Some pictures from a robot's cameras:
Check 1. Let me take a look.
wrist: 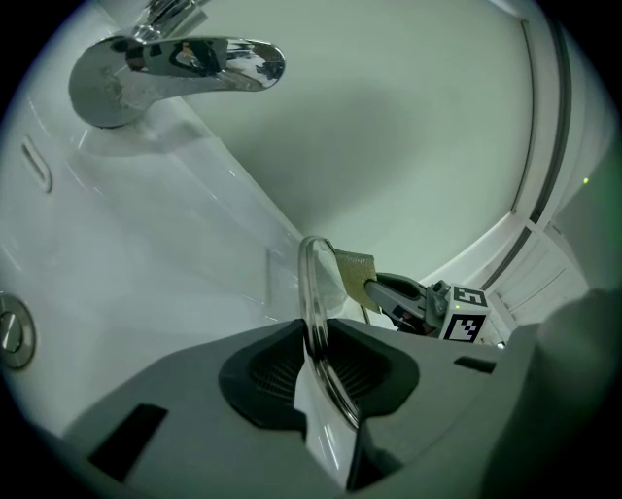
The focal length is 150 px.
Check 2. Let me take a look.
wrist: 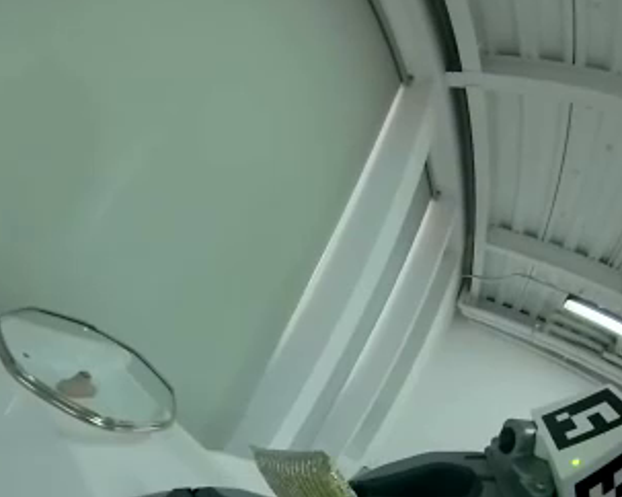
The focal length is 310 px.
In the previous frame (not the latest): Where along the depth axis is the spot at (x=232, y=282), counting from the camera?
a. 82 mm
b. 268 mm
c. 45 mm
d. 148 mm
d

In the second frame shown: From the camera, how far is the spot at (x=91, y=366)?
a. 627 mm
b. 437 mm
b

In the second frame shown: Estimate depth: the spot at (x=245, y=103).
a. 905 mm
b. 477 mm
a

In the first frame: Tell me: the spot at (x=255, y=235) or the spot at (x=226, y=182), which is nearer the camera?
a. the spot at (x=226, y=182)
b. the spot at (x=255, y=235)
a

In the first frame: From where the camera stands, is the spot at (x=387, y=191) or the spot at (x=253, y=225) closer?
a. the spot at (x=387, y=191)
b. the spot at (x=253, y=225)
b

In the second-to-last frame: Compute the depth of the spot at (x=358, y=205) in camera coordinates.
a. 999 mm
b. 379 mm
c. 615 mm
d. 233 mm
b

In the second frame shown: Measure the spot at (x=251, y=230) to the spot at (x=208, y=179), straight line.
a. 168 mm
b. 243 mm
b

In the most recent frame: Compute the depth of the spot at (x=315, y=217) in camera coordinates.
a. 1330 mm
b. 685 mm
a

